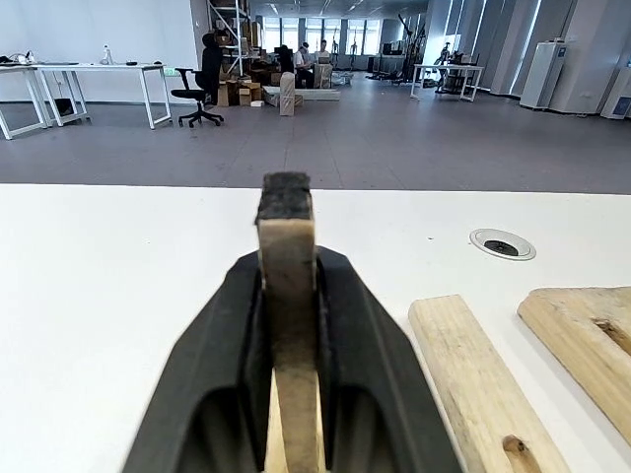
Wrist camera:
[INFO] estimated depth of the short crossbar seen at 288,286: 6.8 cm
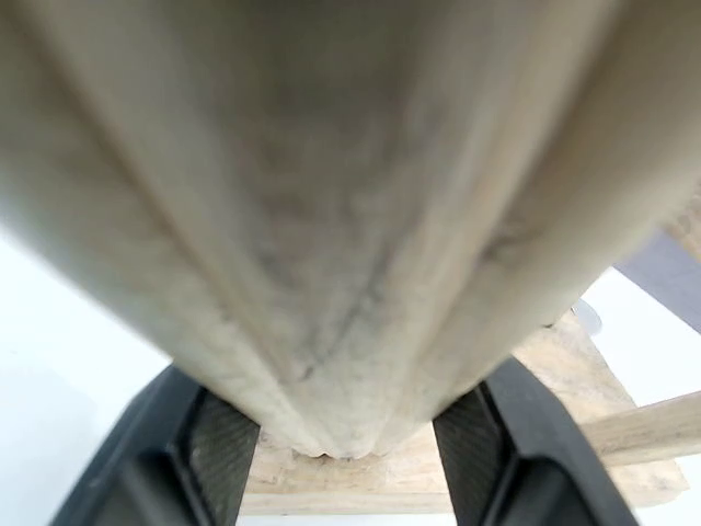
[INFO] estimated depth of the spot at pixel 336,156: 3.8 cm
